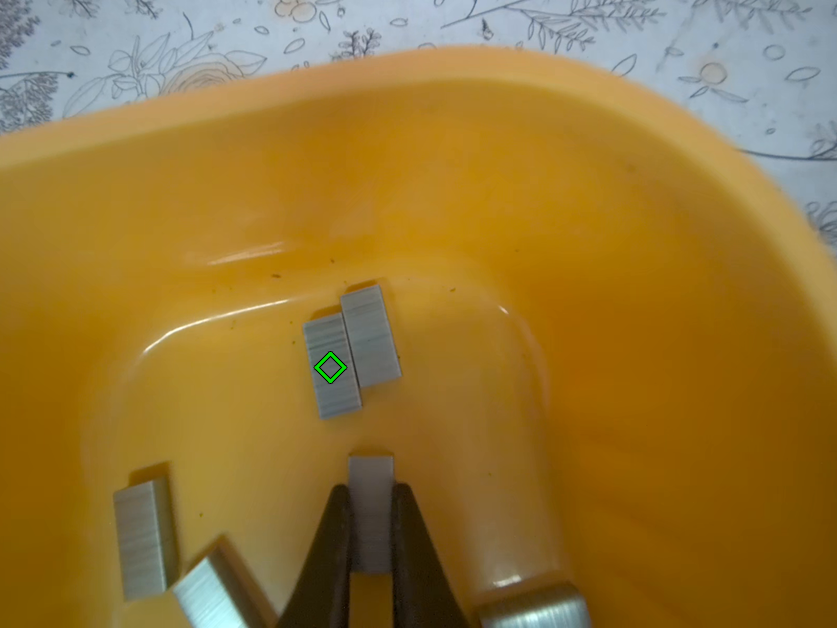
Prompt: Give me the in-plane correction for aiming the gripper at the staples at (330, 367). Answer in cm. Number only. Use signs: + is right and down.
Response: [-1.1, -2.6]

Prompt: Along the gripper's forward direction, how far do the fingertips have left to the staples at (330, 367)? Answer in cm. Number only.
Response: 2.2

